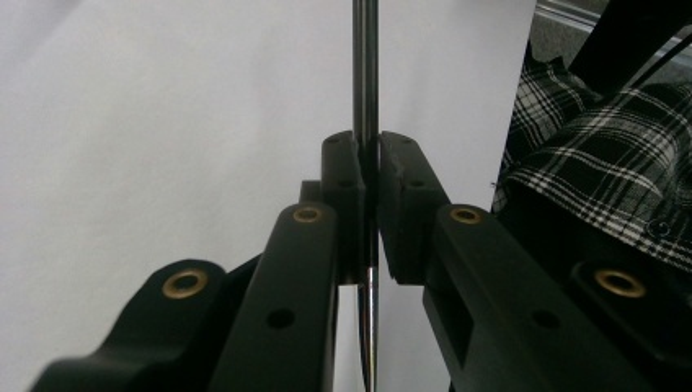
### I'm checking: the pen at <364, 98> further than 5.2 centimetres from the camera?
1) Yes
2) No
1) Yes

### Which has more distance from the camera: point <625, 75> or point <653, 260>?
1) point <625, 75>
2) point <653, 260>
1) point <625, 75>

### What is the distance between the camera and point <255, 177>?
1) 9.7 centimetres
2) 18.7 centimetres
2) 18.7 centimetres

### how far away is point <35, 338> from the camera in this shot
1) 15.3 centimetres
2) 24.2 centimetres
1) 15.3 centimetres

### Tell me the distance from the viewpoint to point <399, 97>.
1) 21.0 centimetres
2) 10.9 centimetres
1) 21.0 centimetres

